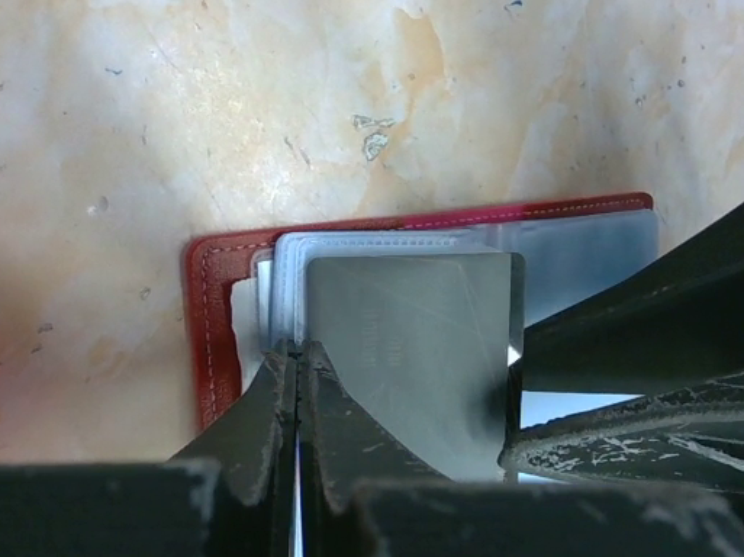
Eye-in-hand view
What advance is still needed to bring the fingertips level with the pale grey credit card at (414, 318)? Answer in cm.
1.1 centimetres.
lateral delta fingertips to the pale grey credit card at (414, 318)
Options: 2.8 centimetres right | 2.8 centimetres left
2.8 centimetres right
